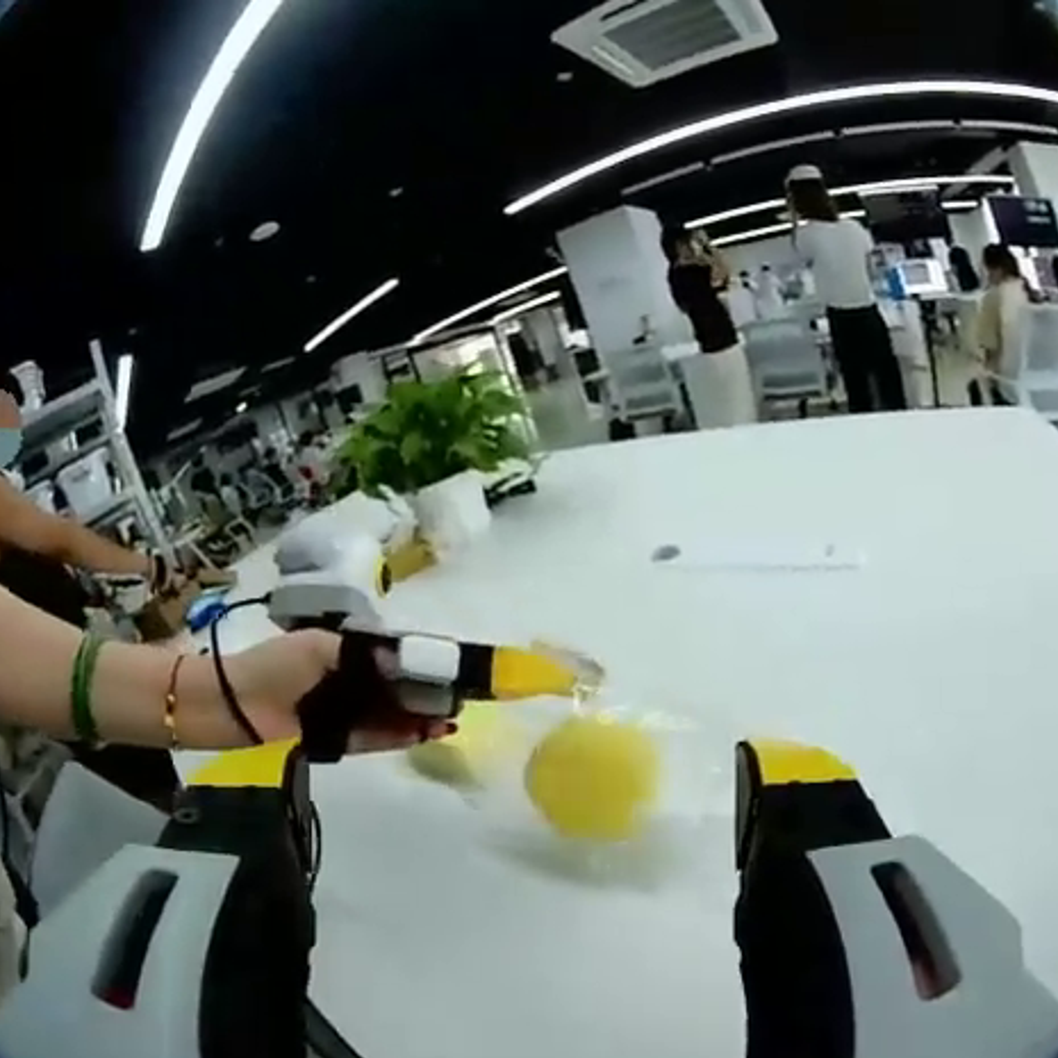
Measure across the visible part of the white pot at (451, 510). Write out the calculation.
Physical size: about 13.2 cm
Opposite edges: (418, 526), (484, 501)
Apparent size = sqrt((484 - 418)^2 + (526 - 501)^2) = 71 px
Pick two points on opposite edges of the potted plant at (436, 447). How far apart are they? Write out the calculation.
Physical size: about 26.3 cm
Opposite edges: (408, 494), (483, 374)
Apparent size = sqrt((483 - 408)^2 + (494 - 374)^2) = 142 px
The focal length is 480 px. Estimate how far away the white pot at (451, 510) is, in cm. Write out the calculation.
Depth = focal length * physical size / apparent size = 480 * 13.2 / 71 = 89.2 cm
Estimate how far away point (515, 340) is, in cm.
524.5
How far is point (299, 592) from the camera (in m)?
0.26
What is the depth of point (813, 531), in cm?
50.9
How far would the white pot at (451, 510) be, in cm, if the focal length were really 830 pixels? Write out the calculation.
Depth = focal length * physical size / apparent size = 830 * 13.2 / 71 = 154.3 cm
